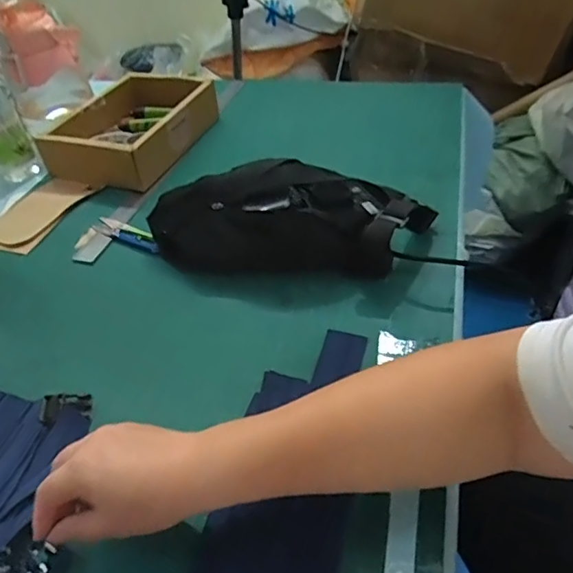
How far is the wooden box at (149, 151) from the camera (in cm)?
81.2
